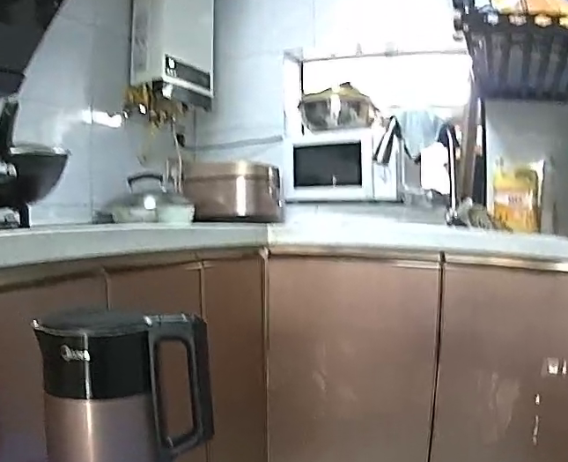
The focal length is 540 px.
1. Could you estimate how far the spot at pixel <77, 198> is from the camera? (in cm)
152.5 cm
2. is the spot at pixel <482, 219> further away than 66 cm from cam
Yes
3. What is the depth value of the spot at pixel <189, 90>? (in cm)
183.9 cm
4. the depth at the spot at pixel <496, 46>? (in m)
1.243 m
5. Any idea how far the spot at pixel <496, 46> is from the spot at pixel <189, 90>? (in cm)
103.1 cm
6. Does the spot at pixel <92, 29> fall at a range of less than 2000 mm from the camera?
Yes
